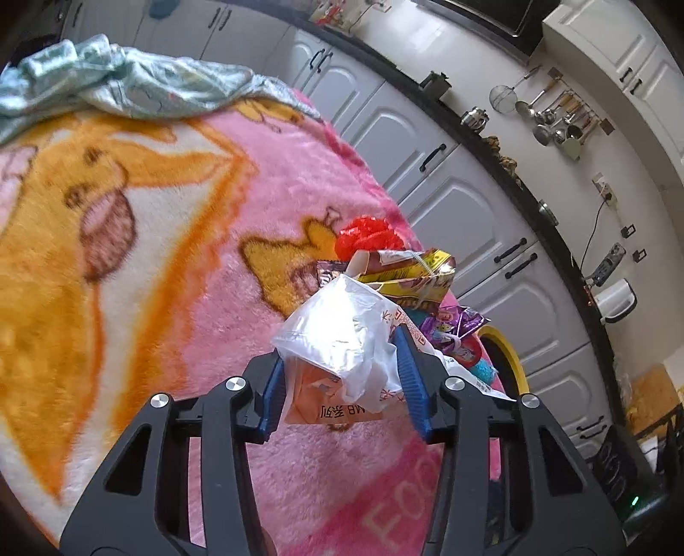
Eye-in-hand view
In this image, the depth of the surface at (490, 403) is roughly 2.7 in.
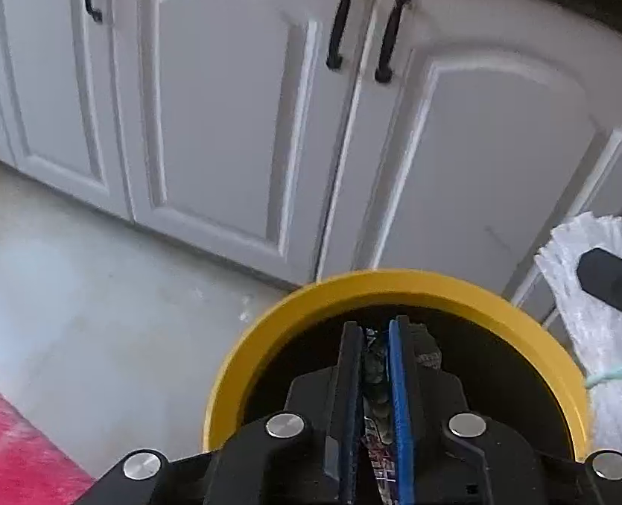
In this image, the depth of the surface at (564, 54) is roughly 16.0 in.
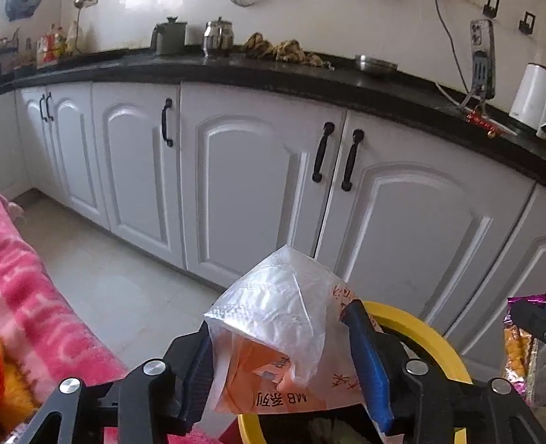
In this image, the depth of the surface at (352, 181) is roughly 22.3 in.
